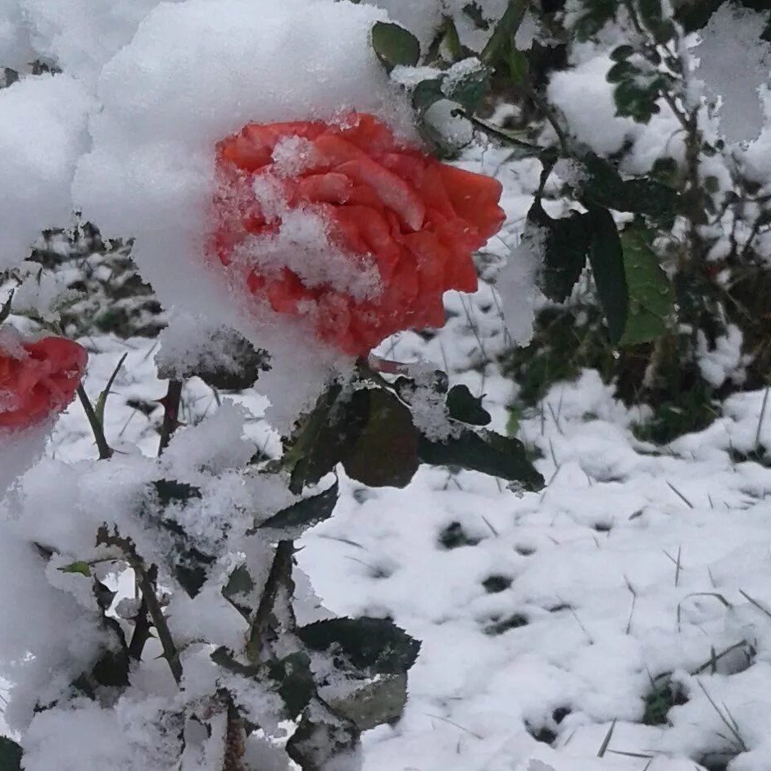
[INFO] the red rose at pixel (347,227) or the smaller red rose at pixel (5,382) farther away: smaller red rose
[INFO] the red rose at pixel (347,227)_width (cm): 7.0
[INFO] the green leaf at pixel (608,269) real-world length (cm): 4.5
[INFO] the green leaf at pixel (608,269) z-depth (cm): 42.0
